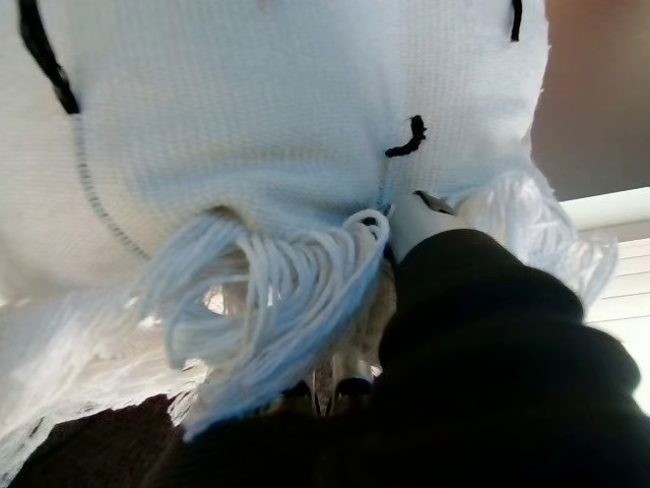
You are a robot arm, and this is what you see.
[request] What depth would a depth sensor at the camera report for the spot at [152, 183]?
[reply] Roughly 8.7 centimetres
